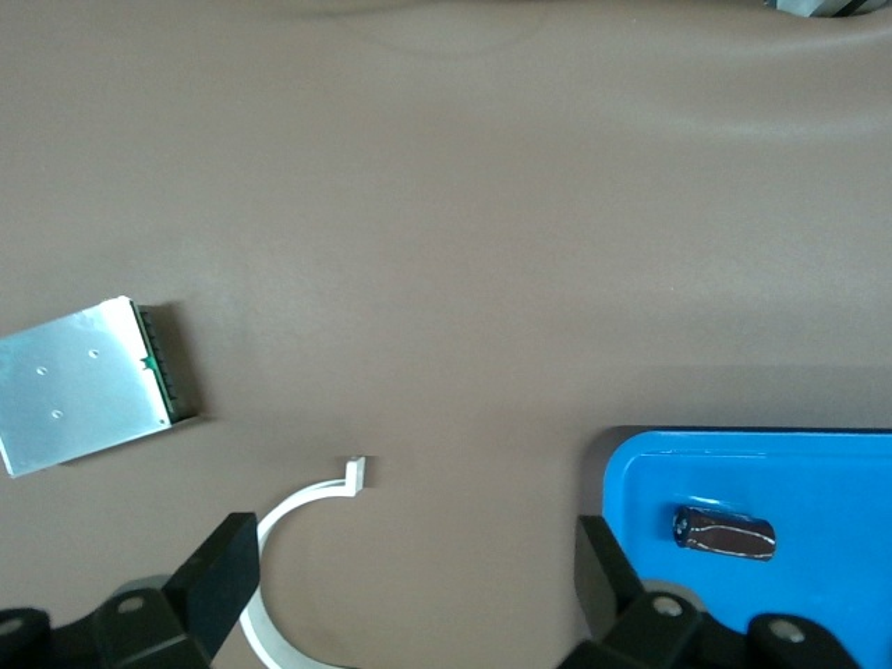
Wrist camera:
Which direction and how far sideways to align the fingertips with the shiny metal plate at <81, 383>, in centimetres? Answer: 25.5 left
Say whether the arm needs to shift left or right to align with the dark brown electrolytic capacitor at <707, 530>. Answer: right
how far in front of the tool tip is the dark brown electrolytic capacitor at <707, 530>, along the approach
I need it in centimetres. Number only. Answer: 20.9
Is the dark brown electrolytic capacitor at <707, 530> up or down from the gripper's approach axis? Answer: down
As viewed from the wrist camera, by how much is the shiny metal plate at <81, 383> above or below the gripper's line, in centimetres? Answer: 1.1 up
